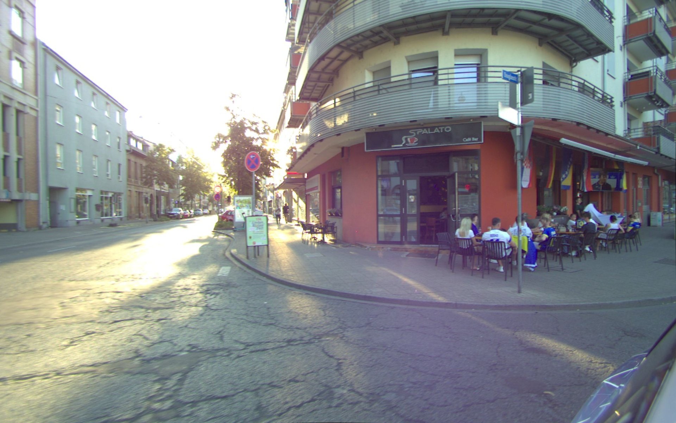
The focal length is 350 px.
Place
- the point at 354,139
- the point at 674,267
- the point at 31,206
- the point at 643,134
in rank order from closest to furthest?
the point at 674,267
the point at 354,139
the point at 643,134
the point at 31,206

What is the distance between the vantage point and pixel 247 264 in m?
9.77

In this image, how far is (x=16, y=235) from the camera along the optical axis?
20.4 meters

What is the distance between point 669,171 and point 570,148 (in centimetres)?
1790

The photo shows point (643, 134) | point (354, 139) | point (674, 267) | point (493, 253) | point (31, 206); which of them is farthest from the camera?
point (31, 206)

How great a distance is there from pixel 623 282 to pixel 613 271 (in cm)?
147

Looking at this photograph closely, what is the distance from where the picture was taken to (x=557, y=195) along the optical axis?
45.2 feet

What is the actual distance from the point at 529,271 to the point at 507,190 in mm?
3925

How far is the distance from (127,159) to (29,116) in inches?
830

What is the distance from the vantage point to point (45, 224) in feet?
86.7

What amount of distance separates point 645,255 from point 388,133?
862 centimetres

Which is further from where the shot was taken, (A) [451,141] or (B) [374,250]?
(B) [374,250]

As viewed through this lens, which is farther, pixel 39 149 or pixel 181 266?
pixel 39 149

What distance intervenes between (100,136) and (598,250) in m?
41.7

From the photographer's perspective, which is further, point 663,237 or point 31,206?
point 31,206

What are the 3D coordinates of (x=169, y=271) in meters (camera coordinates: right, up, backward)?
(-4.02, -1.50, -8.55)

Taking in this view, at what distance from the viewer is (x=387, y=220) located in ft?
42.1

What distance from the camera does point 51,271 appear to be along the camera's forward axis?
8.43 m

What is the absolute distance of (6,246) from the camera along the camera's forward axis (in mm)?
15485

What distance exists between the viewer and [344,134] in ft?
39.5

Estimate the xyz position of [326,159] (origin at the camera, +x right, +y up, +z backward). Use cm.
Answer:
(-33, 233, -1761)

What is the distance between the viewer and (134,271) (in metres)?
8.53

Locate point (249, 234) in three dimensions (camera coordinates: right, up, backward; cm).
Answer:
(-257, -80, -1067)
